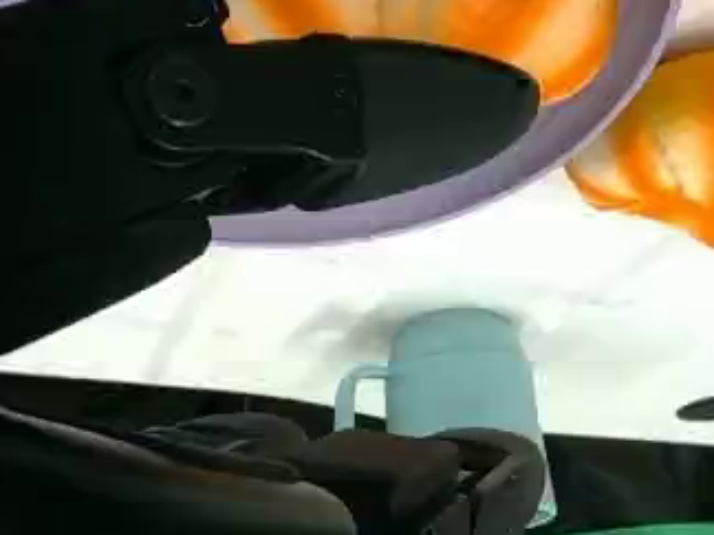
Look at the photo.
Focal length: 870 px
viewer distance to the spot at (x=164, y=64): 79mm
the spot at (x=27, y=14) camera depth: 75mm
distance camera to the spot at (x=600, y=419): 592mm
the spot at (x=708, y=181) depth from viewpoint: 258mm
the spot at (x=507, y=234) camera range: 356mm
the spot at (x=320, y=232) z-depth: 292mm
